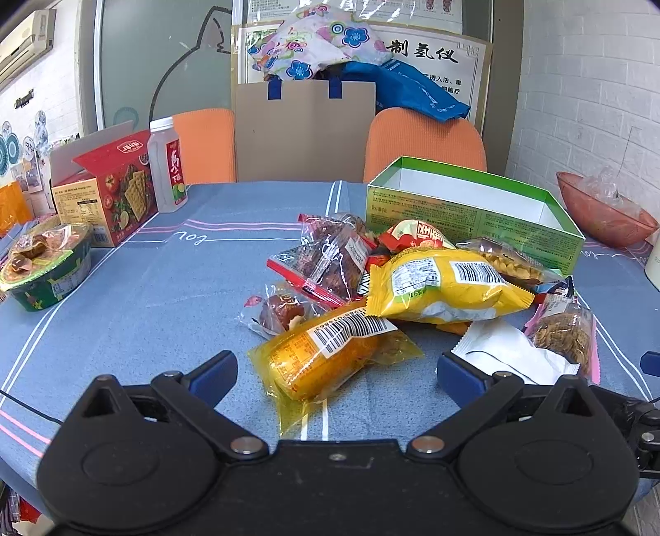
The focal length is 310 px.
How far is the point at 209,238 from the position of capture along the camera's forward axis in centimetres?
35.6

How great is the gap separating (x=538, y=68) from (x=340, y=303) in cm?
109.7

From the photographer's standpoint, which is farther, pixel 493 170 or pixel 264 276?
pixel 493 170

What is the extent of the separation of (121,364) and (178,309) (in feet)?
0.247

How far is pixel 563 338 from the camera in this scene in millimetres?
186

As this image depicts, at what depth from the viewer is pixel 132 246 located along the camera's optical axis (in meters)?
0.339

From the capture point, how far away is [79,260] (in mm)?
257

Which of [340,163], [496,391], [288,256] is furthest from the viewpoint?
[340,163]

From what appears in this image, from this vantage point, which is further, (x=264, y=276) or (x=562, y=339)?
(x=264, y=276)

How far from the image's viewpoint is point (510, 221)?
28.8 centimetres

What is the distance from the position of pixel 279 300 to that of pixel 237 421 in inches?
3.42

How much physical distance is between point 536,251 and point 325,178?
0.670m

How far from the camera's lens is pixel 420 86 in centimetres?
70.0

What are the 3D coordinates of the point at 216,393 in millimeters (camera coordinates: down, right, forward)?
(43, -48, 107)

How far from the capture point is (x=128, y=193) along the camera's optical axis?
347mm

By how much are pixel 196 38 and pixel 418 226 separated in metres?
1.141

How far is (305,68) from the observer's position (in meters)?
0.679

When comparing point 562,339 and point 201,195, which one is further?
point 201,195

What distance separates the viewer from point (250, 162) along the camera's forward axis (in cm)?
80.2

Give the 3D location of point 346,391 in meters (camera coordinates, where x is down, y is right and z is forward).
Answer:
(0.071, 0.004, 0.193)

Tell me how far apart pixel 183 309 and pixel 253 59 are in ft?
3.054

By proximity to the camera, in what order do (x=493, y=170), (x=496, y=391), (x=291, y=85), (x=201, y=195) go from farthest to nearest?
(x=493, y=170) > (x=291, y=85) > (x=201, y=195) > (x=496, y=391)

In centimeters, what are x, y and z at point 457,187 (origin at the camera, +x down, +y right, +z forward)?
(-16.0, 19.8, 47.2)
